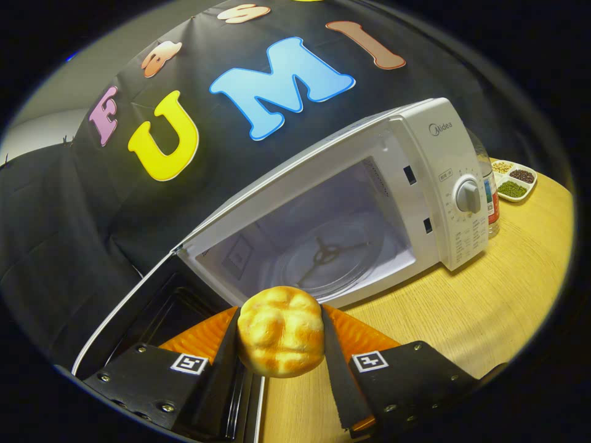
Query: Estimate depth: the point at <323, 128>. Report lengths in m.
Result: Estimated at 0.486 m.
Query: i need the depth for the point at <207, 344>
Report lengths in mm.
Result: It's about 78 mm away.
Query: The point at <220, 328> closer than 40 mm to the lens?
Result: nope
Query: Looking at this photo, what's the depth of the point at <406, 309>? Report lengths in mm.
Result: The camera is 212 mm from the point at <406, 309>.
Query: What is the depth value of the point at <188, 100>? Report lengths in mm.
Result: It's 467 mm away.
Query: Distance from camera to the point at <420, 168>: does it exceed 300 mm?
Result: nope
